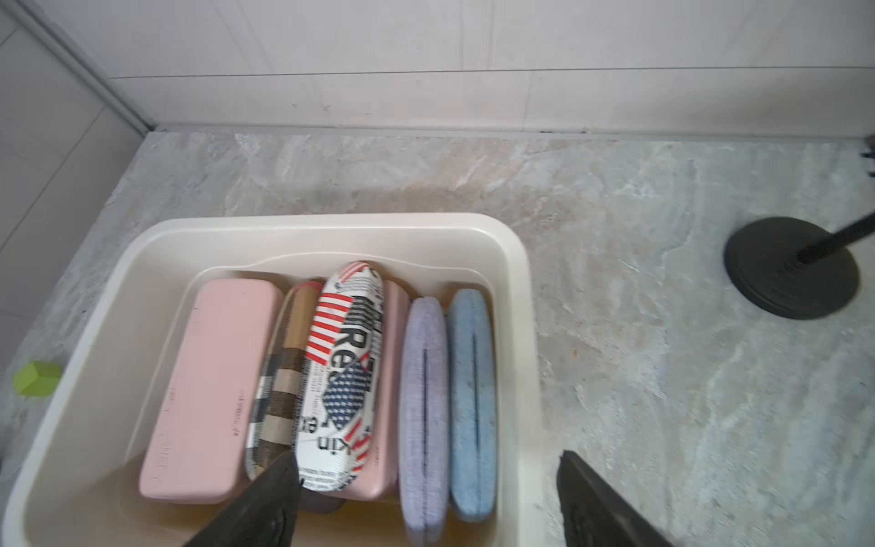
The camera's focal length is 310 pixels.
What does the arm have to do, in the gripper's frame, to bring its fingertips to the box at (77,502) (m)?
0.242 m to the left / 0.130 m down / 0.065 m forward
